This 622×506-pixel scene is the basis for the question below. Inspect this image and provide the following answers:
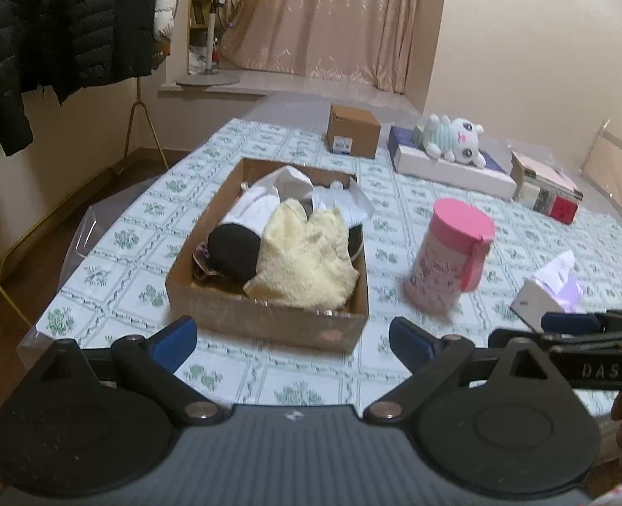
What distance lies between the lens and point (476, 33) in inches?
45.03

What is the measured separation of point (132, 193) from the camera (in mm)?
605

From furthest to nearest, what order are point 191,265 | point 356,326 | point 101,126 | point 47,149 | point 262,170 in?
point 101,126, point 47,149, point 262,170, point 191,265, point 356,326

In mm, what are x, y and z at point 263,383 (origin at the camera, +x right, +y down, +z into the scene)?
(-47, 134, 300)

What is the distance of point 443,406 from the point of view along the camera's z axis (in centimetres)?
5.7

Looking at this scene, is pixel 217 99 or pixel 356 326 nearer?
pixel 356 326

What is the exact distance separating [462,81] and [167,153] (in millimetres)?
1753

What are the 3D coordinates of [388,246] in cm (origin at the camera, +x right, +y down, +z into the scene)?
(12.9, -1.1, 51.4)

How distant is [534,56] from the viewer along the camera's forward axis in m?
1.126

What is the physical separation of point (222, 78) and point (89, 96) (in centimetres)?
79.8

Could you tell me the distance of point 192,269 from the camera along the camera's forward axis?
37.5 cm

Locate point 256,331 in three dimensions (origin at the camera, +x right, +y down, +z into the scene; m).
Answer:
(-0.058, 0.085, 0.328)

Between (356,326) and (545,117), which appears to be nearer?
(356,326)

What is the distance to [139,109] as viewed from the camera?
56.39 inches

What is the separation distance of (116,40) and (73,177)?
83.5 centimetres

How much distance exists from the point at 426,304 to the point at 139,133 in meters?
1.825

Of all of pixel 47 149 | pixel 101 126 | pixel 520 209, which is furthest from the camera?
pixel 101 126

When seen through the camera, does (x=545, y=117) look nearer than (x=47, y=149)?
No

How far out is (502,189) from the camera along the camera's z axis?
736mm

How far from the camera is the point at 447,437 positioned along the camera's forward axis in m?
0.048

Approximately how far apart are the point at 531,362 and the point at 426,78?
5.698 feet

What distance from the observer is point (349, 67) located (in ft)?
6.545

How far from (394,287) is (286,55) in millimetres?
2157
